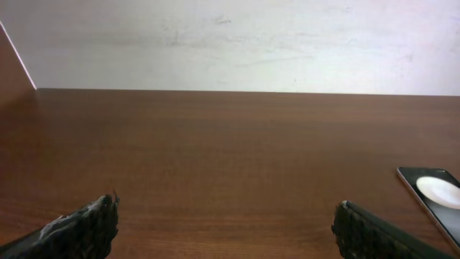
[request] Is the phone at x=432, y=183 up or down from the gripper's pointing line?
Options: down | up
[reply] down
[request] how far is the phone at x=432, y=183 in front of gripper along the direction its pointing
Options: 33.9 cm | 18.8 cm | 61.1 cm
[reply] 18.8 cm
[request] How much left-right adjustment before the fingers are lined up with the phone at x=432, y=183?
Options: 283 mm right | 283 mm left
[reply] 283 mm right
